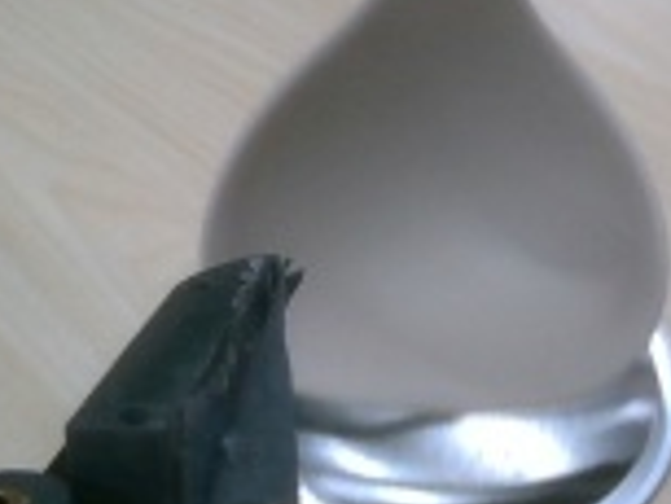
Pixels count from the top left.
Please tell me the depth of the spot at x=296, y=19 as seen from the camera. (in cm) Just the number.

47.8

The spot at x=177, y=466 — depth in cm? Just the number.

7.0

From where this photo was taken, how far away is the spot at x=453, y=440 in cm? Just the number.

29.3

